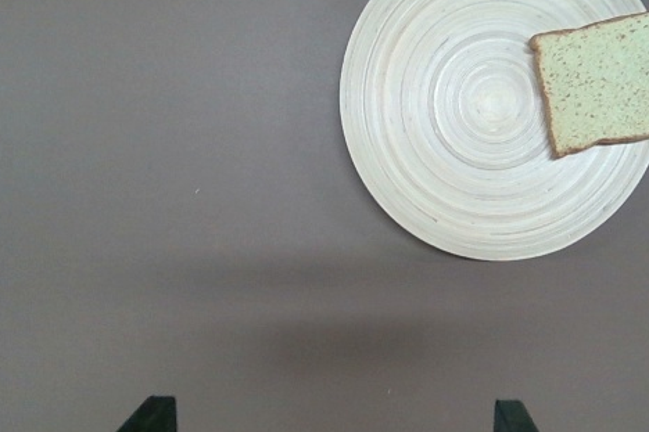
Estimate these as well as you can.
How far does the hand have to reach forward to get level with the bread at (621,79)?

Looks like 32.7 cm.

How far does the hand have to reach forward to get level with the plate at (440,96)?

Looks like 36.4 cm.

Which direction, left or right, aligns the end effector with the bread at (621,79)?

Easy: right.

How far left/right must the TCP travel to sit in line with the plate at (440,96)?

7.5 cm right, more or less.

